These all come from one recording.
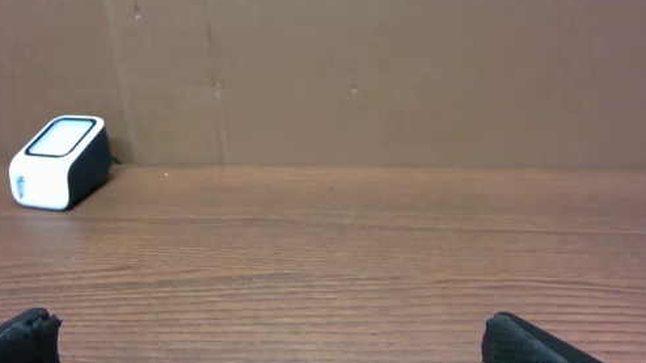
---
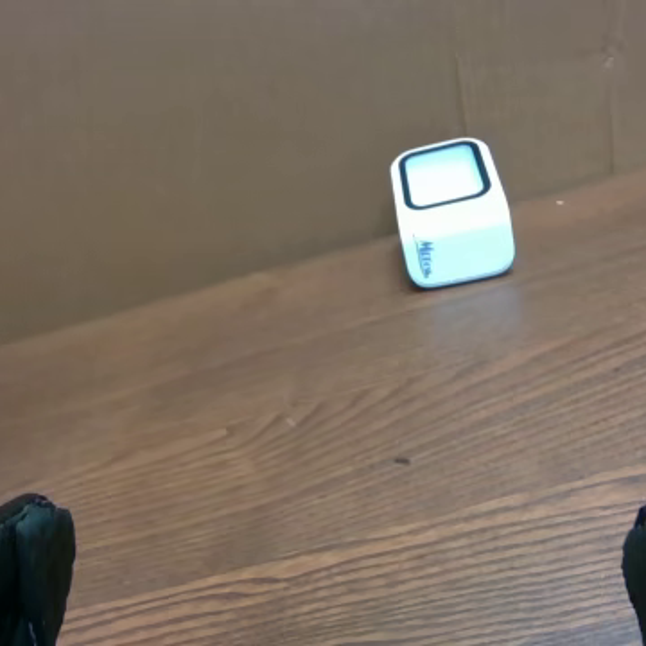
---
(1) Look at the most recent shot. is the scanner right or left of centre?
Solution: right
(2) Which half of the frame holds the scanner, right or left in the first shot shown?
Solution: left
